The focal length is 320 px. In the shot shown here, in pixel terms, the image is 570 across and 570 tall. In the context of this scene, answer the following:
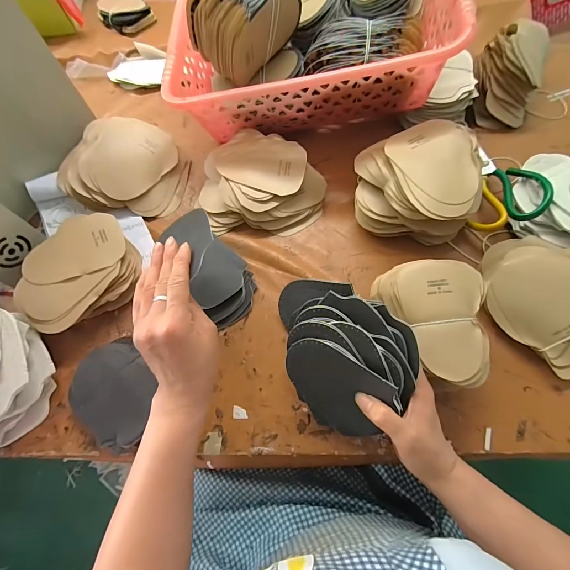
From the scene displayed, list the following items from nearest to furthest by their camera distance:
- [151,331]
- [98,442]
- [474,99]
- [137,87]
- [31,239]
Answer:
[151,331] < [98,442] < [31,239] < [474,99] < [137,87]

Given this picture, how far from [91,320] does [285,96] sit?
421mm

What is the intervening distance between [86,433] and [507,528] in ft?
1.50

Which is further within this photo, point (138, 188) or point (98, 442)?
point (138, 188)

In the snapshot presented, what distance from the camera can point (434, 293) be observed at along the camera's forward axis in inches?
14.06

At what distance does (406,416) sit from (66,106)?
63.2cm

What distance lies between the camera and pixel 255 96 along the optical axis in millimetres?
455

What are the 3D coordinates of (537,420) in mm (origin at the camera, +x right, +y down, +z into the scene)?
(288, 155, 369)

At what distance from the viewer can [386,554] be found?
246 millimetres

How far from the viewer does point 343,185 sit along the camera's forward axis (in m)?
0.51

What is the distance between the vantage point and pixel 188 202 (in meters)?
0.53

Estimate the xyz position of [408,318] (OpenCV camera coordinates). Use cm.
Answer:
(13.7, 3.8, 35.7)

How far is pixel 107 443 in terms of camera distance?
37.3 cm

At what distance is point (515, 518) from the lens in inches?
11.75

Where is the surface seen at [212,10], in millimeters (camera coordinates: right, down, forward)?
(-90, -340, 400)

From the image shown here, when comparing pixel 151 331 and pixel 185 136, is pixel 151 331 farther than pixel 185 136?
No

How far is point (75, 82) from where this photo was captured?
2.068 feet

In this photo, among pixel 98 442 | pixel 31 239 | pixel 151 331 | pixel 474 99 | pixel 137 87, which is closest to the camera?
pixel 151 331

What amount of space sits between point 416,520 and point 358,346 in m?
0.27

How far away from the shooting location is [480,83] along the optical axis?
51.0 cm

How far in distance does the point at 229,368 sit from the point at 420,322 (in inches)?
9.44

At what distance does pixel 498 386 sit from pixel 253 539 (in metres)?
0.35

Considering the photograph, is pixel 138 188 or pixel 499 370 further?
pixel 138 188
